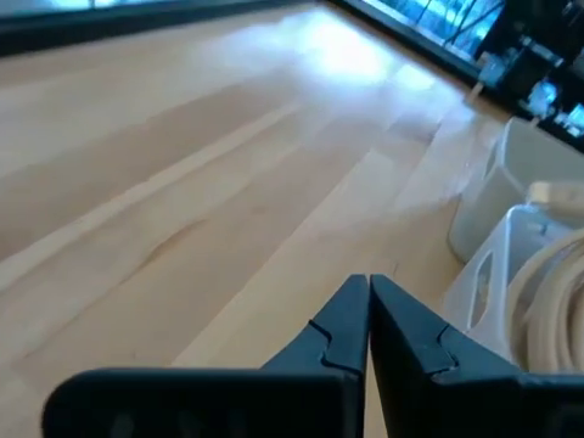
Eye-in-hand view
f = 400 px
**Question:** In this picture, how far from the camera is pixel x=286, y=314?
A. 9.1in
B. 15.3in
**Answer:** A

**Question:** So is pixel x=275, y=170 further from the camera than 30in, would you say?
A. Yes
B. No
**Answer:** B

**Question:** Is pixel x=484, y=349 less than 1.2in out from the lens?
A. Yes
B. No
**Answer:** B

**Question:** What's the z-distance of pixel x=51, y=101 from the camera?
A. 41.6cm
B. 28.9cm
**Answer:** B

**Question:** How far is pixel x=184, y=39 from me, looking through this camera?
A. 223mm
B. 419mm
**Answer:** B

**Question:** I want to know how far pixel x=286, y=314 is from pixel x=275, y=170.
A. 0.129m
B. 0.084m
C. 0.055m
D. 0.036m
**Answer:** A

